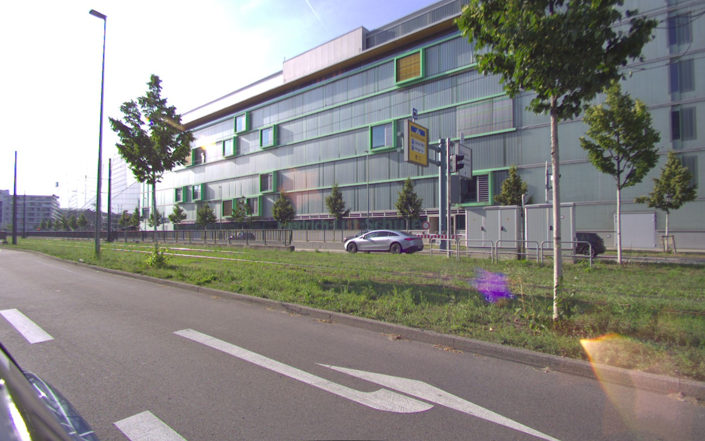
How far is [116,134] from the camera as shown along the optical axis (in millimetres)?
12287

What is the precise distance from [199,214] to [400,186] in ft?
120

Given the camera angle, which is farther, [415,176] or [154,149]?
[415,176]

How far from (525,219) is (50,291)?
15.8 metres

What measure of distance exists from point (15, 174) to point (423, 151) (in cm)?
4080

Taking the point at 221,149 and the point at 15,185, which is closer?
the point at 15,185

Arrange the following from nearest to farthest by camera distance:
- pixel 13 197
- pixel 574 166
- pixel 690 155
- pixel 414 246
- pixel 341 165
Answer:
pixel 414 246 → pixel 690 155 → pixel 574 166 → pixel 13 197 → pixel 341 165

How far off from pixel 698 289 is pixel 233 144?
2573 inches

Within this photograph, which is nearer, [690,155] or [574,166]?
[690,155]

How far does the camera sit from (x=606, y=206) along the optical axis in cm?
3049

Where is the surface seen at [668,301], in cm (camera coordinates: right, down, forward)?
(593, 146, 675)

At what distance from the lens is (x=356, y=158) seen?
47.6 meters

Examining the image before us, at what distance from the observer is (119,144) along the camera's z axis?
1215cm

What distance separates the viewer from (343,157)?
162ft

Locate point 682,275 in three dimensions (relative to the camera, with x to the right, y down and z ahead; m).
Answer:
(9.70, 1.57, 10.59)

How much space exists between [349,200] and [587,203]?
86.6ft

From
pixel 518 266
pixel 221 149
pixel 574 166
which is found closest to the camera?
pixel 518 266

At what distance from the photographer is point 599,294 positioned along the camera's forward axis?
7619 millimetres

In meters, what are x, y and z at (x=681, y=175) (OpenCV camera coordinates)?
(20.85, -2.64, 22.84)

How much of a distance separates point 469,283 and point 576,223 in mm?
7381

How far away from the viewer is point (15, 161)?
36964 mm

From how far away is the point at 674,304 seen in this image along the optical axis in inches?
254

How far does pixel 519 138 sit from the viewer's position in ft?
115
